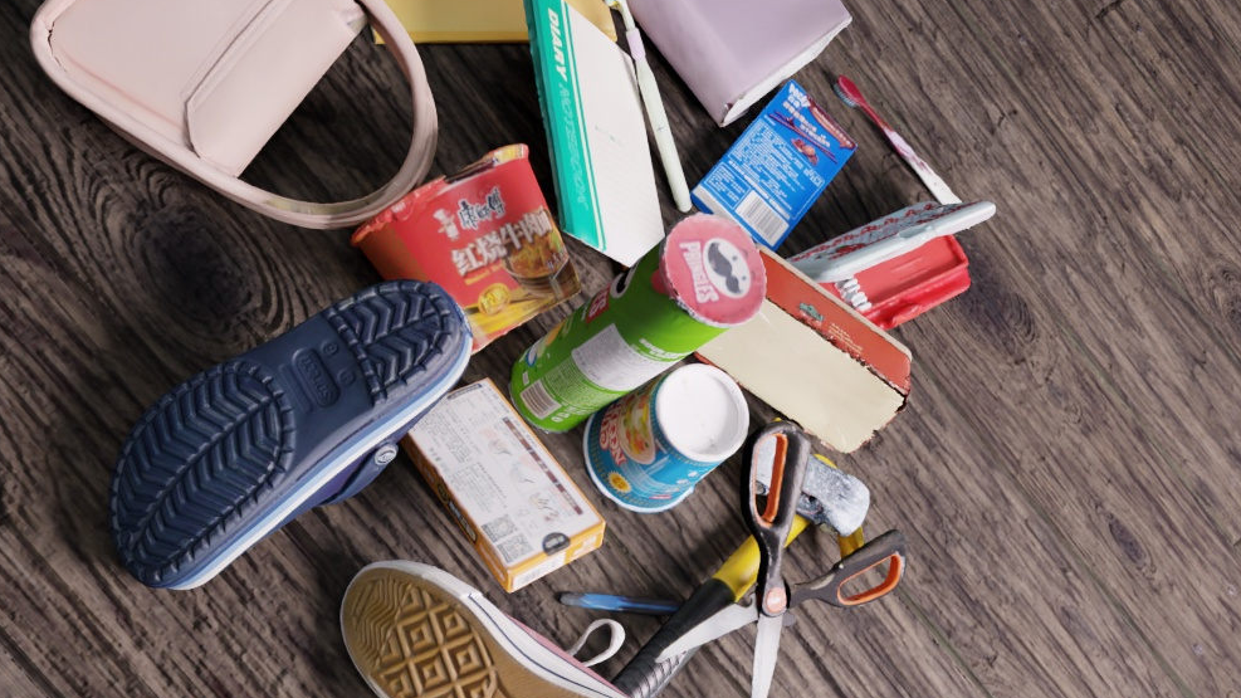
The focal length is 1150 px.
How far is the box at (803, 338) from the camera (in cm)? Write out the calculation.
Endpoints: (759, 248), (852, 452)
Actual span ≈ 17.5 cm
Apparent span = √((852 − 759)² + (452 − 248)²) = 224 px
Depth = focal length × actual span ÷ apparent span = 1150 × 17.5 ÷ 224 = 89.8 cm
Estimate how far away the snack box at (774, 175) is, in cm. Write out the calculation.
Endpoints: (803, 88), (700, 208)
Actual span ≈ 13.5 cm
Apparent span = √((803 − 700)² + (208 − 88)²) = 158 px
Depth = focal length × actual span ÷ apparent span = 1150 × 13.5 ÷ 158 = 98.3 cm
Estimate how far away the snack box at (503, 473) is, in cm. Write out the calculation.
Endpoints: (440, 401), (563, 566)
Actual span ≈ 13.9 cm
Apparent span = √((563 − 440)² + (566 − 401)²) = 206 px
Depth = focal length × actual span ÷ apparent span = 1150 × 13.9 ÷ 206 = 77.6 cm
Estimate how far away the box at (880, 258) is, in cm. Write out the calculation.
Endpoints: (819, 284), (996, 209)
Actual span ≈ 16.2 cm
Apparent span = √((996 − 819)² + (284 − 209)²) = 192 px
Depth = focal length × actual span ÷ apparent span = 1150 × 16.2 ÷ 192 = 97.0 cm
